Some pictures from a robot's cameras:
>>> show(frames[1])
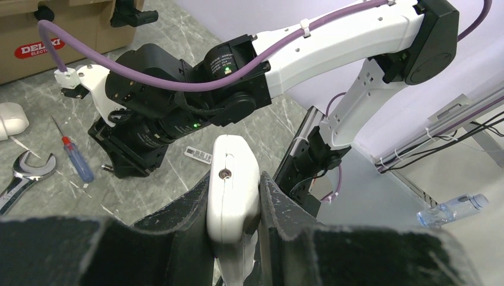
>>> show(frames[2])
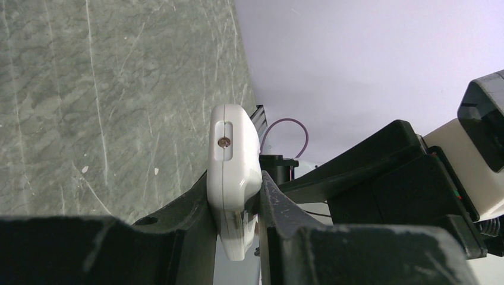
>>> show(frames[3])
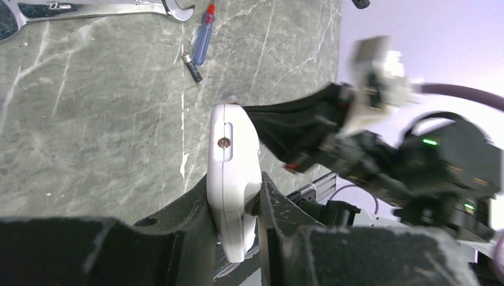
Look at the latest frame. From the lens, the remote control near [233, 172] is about 99 mm away.
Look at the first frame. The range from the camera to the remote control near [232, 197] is 95 mm.
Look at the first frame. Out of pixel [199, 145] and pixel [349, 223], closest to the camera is pixel [199, 145].
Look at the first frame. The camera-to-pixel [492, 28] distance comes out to 573 mm.
